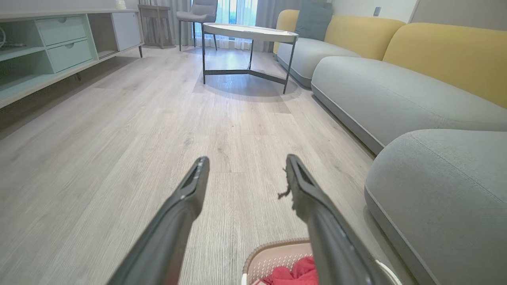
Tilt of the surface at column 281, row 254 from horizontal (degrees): 75
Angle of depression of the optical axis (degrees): 34
